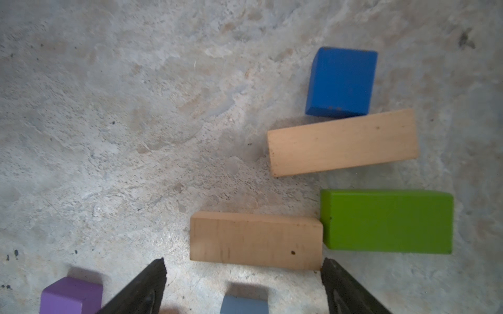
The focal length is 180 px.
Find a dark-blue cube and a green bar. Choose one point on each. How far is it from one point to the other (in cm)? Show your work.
Dark-blue cube: at (341, 81), depth ≈ 9.4 cm
Green bar: at (388, 221), depth ≈ 9.5 cm
Difference across the image ≈ 7.5 cm
Depth difference = 9.5 − 9.4 = 0.1 cm
Straight-line distance = √(difference across the image² + depth difference²) = √(7.5² + 0.1²) = 7.5 cm
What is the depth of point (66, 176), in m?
0.127
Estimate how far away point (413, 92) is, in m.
0.104
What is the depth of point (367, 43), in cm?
10.5
